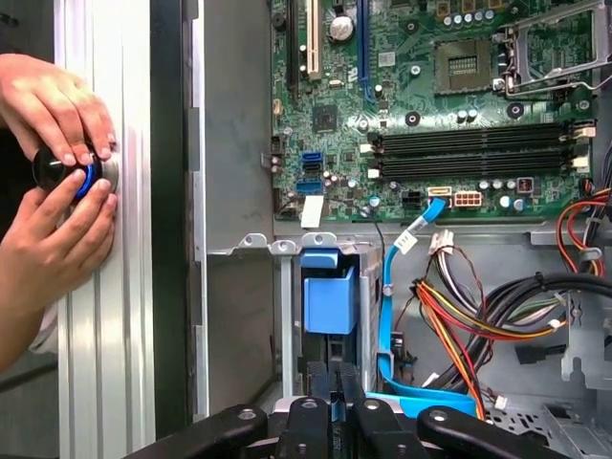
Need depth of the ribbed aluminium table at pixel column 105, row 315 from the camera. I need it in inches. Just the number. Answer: 16
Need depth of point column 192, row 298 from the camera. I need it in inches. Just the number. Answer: 7
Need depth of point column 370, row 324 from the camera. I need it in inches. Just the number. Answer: 8
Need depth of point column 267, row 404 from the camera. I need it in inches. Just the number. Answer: 11
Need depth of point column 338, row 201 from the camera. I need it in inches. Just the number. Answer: 13
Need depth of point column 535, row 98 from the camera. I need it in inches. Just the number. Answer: 11
